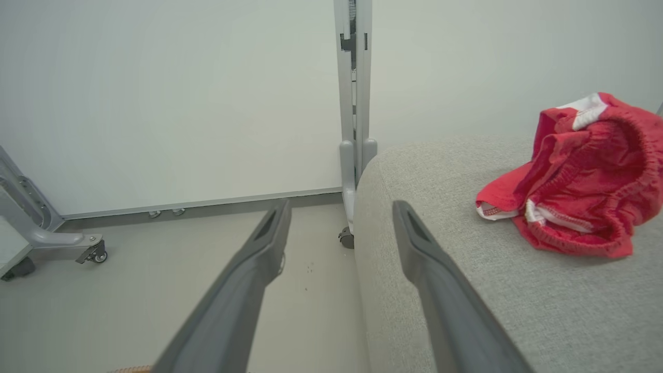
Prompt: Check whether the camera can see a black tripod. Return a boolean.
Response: false

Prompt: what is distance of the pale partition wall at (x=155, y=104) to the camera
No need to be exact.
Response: approximately 64 centimeters

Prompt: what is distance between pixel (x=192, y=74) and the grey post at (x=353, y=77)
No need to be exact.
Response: approximately 39 centimeters

